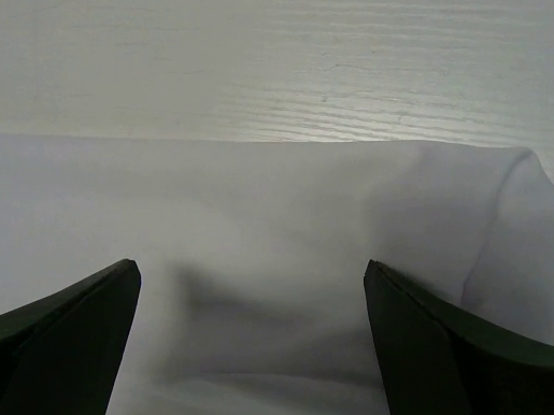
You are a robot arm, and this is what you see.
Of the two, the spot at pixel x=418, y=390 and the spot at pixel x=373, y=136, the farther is the spot at pixel x=373, y=136.
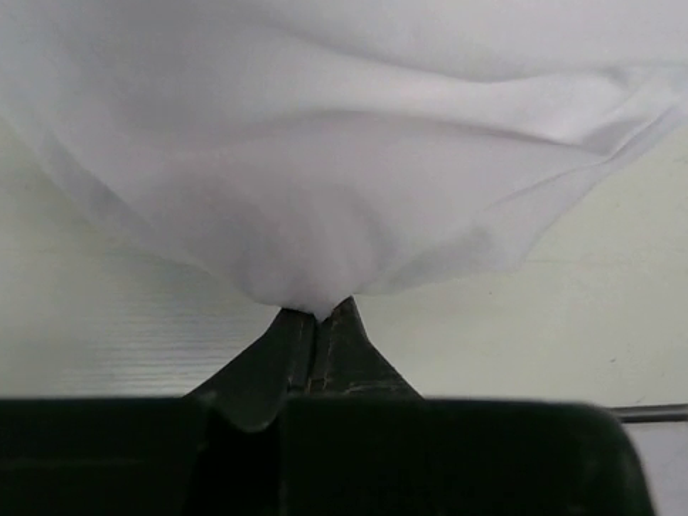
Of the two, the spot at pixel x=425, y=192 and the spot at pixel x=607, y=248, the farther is the spot at pixel x=607, y=248.
